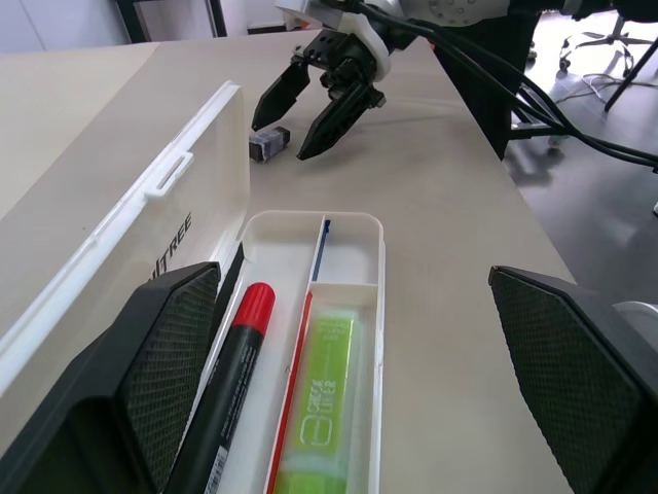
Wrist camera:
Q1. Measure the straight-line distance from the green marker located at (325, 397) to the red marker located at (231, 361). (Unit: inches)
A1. Straight line: 1.7 in.

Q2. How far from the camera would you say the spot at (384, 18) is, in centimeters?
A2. It's 29.1 cm away.

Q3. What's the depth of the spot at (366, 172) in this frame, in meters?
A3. Depth: 0.297 m.

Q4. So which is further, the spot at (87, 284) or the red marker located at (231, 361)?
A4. The red marker located at (231, 361) is the farther one.

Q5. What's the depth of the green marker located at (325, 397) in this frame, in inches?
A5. 6.1 in or so.

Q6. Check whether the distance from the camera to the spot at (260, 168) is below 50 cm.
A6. Yes.

